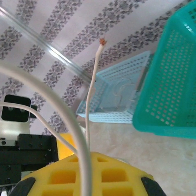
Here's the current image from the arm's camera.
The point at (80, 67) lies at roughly 90.5 cm from the camera.
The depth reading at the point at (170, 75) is 39.0 cm.
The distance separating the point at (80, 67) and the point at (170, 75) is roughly 59.3 cm.
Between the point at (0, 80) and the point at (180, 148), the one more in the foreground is the point at (180, 148).
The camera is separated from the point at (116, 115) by 46.2 cm.
